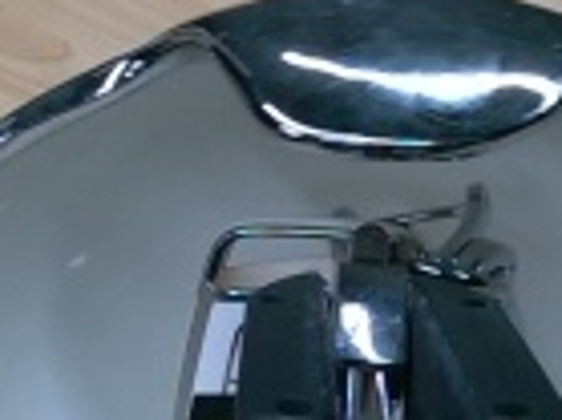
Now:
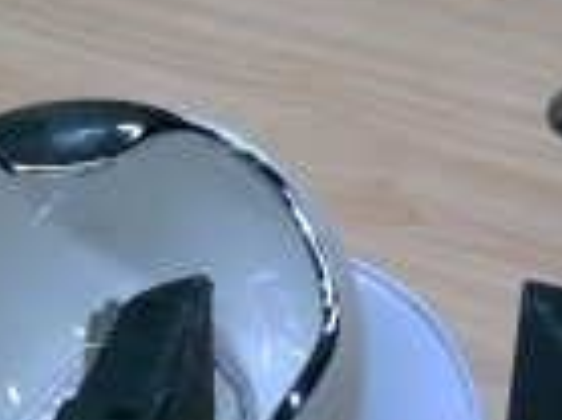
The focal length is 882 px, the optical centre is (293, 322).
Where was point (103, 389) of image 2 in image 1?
on the gripper
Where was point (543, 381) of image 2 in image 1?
on the gripper
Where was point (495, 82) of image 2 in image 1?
out of view
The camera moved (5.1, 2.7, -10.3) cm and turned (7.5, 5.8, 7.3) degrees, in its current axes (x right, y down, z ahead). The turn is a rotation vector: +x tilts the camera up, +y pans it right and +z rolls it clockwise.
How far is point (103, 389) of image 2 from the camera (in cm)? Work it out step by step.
Same point in image 1: it moves with the camera, so can't triangulate
Depth: about 8.1 cm
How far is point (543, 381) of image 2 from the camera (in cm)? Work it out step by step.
Same point in image 1: it moves with the camera, so can't triangulate
Depth: about 9.5 cm
